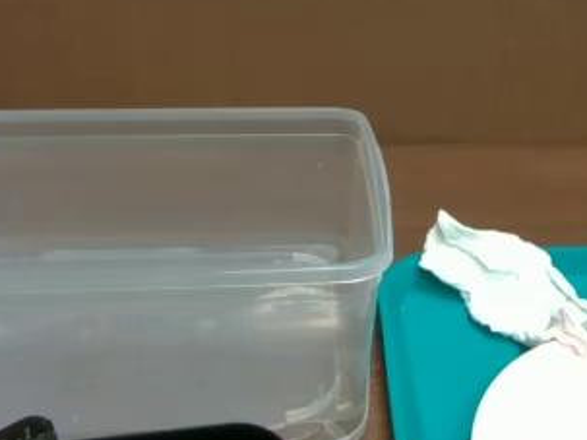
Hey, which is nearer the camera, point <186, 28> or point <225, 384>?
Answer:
Point <225, 384>.
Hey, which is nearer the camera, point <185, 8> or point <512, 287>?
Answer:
Point <512, 287>.
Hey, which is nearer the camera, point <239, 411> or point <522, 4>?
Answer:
Point <239, 411>.
